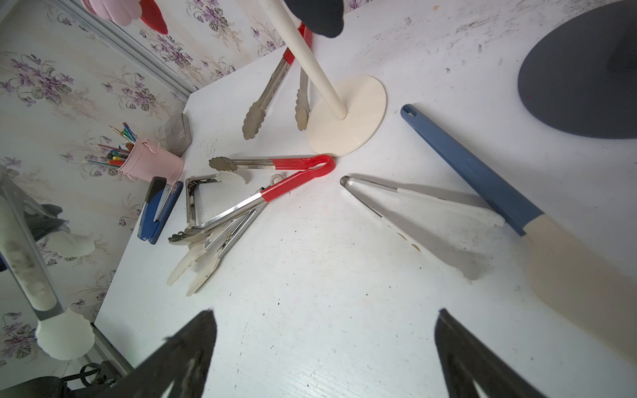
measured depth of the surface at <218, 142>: 558 millimetres
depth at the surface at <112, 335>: 512 millimetres
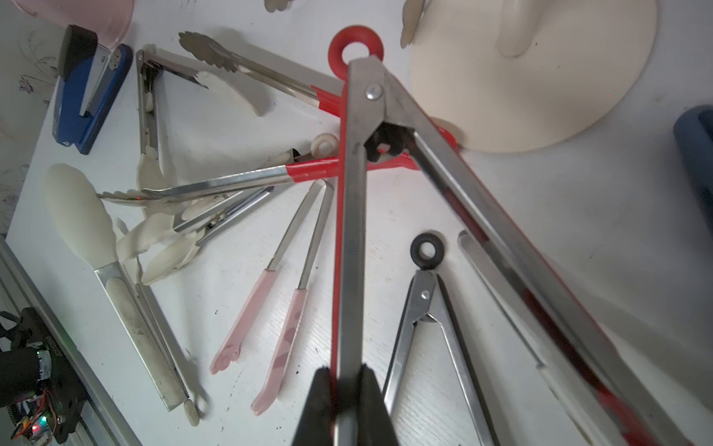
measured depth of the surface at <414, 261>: 207 millimetres
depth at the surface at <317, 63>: 259 millimetres
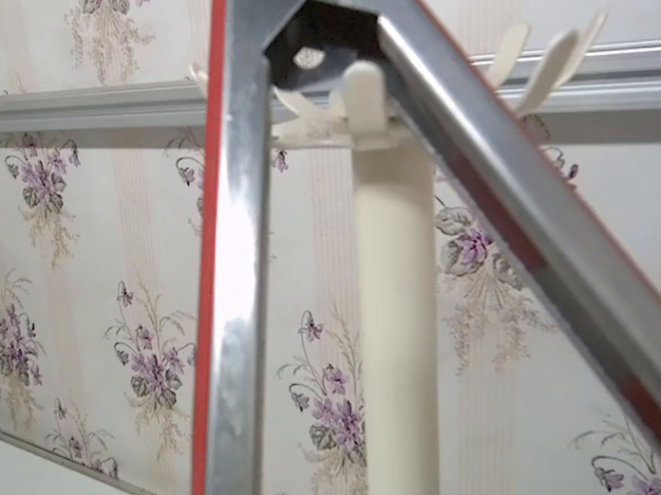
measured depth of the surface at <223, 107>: 96 millimetres
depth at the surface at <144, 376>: 646 millimetres
